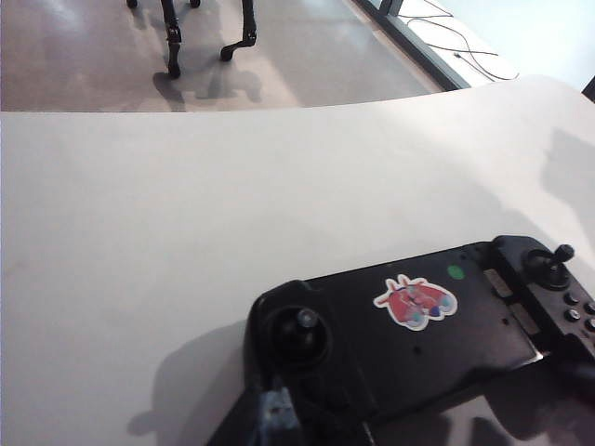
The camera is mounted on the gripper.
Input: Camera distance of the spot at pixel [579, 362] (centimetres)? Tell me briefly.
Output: The estimated depth of the spot at pixel [579, 362] from the camera is 25.0 cm.
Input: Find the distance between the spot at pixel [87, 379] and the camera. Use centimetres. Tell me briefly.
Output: The spot at pixel [87, 379] sits 21.2 cm from the camera.
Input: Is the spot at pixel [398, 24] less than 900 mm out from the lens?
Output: no
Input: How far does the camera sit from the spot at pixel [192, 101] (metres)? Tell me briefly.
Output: The camera is separated from the spot at pixel [192, 101] by 1.468 m.
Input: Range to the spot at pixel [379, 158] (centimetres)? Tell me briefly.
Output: In camera coordinates, the spot at pixel [379, 158] has a depth of 38.0 cm.
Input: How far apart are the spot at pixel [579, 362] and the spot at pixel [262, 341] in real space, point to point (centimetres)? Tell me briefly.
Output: The spot at pixel [579, 362] and the spot at pixel [262, 341] are 19.0 cm apart.
